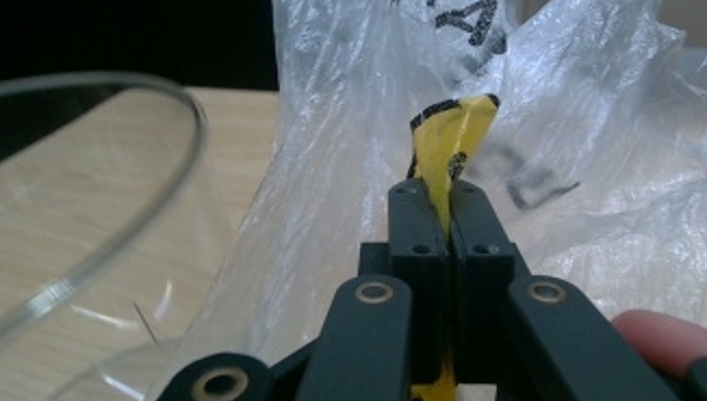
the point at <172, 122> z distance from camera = 21 in
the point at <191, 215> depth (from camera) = 15 in
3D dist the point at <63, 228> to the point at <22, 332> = 4 in
